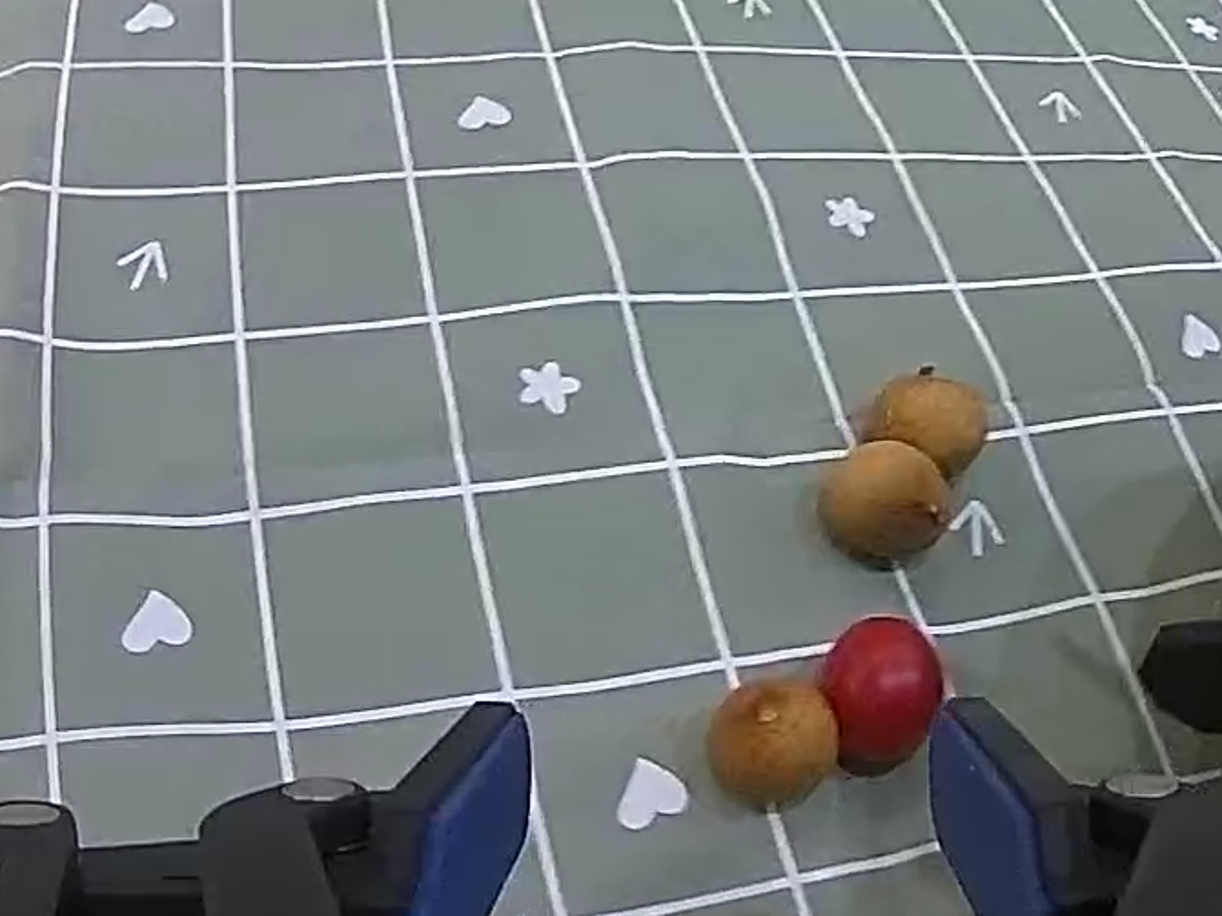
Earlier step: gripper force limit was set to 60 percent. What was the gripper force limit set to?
The gripper force limit was set to 60 percent.

Can you tell whether the brown fruit @ (x=771, y=742) is broader than 63 mm? Answer in JSON.
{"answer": false}

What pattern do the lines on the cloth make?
The white lines on the cloth form a grid.

Can the hand, opened 44 mm, get around the small red fruit @ (x=884, y=691)? Answer in JSON.
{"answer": true}

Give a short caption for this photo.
Gripper above fruit on a patterned cloth

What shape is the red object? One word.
Round

